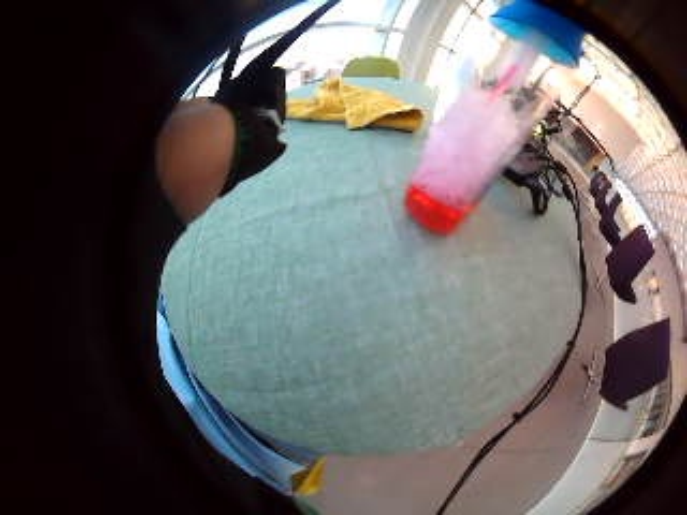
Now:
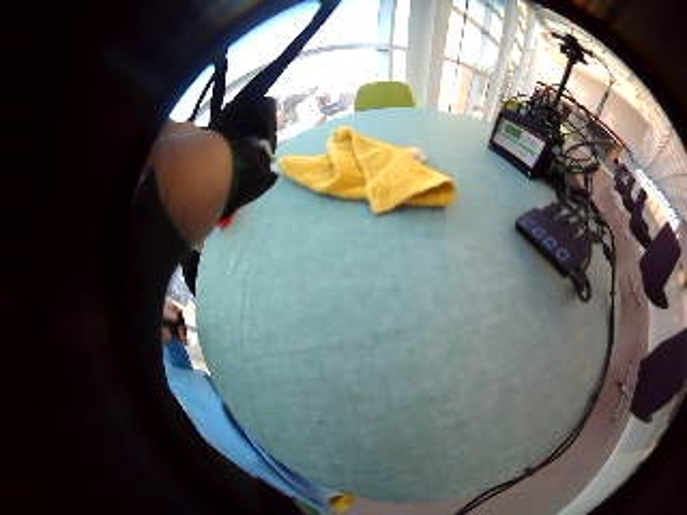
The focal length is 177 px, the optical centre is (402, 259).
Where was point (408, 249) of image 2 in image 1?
[374, 149]
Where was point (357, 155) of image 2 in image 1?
[341, 95]
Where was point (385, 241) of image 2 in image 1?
[354, 143]
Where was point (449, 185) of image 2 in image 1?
[418, 113]
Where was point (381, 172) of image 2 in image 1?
[359, 104]
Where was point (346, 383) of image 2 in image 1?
[290, 243]
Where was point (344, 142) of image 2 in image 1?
[330, 88]
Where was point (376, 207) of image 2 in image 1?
[351, 124]
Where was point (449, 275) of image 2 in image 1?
[409, 167]
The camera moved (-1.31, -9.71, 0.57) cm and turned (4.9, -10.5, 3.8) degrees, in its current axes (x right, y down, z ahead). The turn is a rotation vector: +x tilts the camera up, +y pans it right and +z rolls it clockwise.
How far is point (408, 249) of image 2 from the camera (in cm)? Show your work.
In image 1: (374, 149)
Lens distortion: too large to triangulate
Estimated depth ~ 17.8 cm
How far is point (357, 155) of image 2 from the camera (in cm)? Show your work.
In image 1: (341, 95)
Lens distortion: too large to triangulate
Estimated depth ~ 23.0 cm
